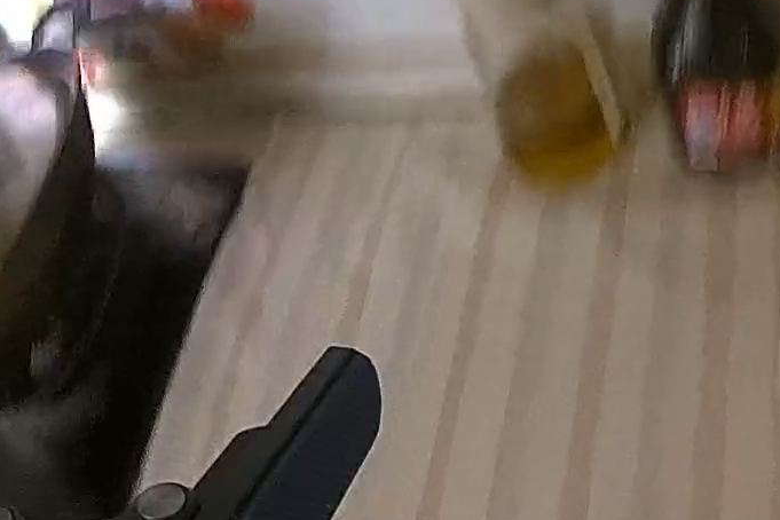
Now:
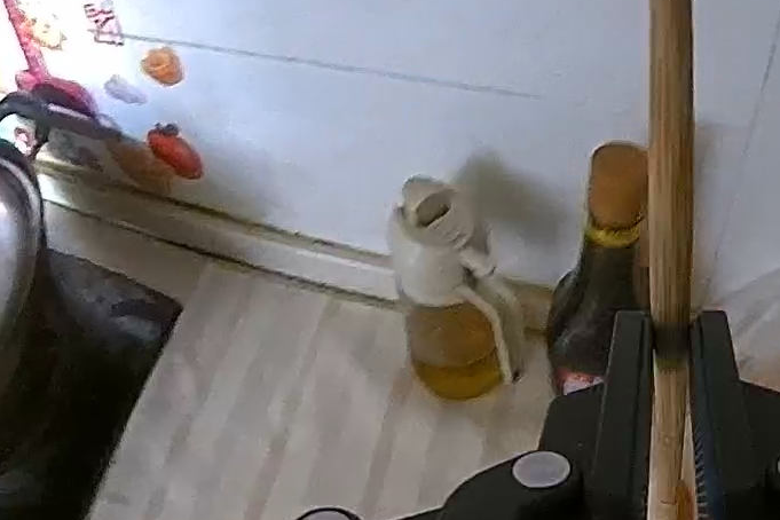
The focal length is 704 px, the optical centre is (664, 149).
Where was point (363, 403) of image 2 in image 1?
[455, 214]
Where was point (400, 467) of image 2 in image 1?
[503, 276]
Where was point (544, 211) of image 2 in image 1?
out of view
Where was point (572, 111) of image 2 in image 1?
out of view
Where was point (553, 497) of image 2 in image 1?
on the gripper
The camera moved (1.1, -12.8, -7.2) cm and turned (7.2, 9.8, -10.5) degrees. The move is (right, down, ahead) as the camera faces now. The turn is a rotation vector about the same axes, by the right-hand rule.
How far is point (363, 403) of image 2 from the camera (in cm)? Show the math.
Match in image 1: (455, 214)
Lens distortion: too large to triangulate
Depth ≈ 46.7 cm
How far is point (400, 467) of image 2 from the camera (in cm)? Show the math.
Match in image 1: (503, 276)
Lens distortion: too large to triangulate
Depth ≈ 43.7 cm
